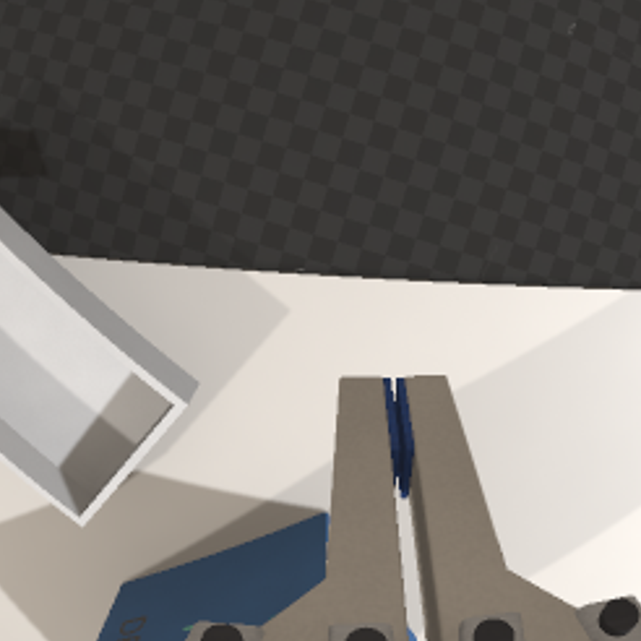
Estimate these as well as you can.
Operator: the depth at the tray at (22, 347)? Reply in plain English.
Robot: 201 millimeters.
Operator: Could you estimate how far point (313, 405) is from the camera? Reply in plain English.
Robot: Estimated at 208 millimeters.
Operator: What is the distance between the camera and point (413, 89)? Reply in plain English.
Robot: Looks like 179 millimeters.
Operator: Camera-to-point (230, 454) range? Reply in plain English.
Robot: Roughly 214 millimeters from the viewpoint.
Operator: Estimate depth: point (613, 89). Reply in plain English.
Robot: About 177 millimeters from the camera.
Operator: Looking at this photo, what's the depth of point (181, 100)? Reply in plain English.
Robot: 180 millimeters, roughly.
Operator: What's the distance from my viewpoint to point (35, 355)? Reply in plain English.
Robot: 202 millimeters, roughly.
